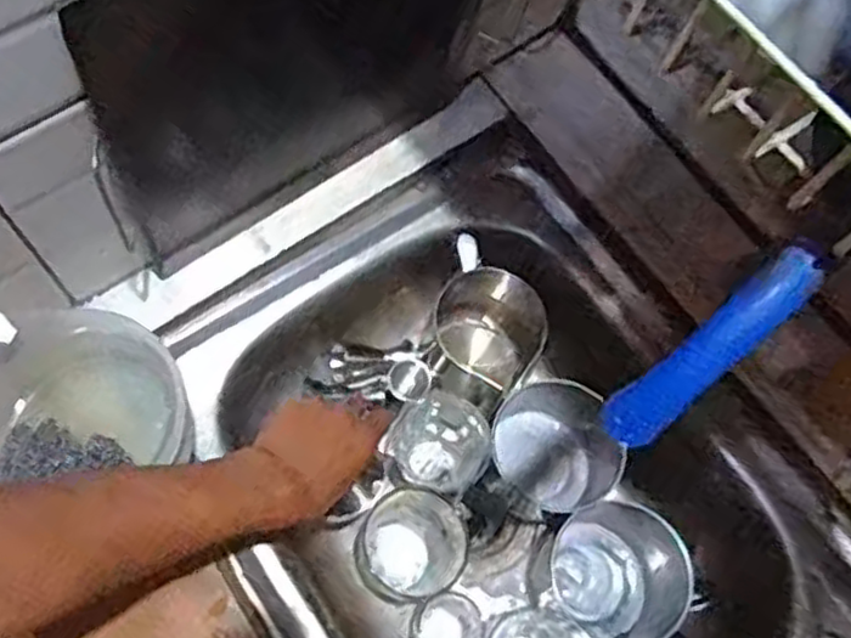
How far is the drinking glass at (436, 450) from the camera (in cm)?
70.8
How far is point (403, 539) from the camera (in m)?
0.633
